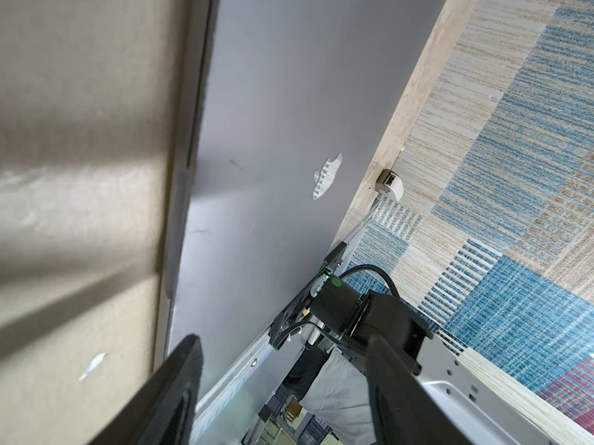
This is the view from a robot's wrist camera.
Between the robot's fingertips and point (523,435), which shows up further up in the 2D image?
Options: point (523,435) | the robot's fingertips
the robot's fingertips

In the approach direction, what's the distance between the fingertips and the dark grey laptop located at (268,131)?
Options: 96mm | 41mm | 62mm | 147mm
41mm

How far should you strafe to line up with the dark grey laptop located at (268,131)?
Left 8mm.

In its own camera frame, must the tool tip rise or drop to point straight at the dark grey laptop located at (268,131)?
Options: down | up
up

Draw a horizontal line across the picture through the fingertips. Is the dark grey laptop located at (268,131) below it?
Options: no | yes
no

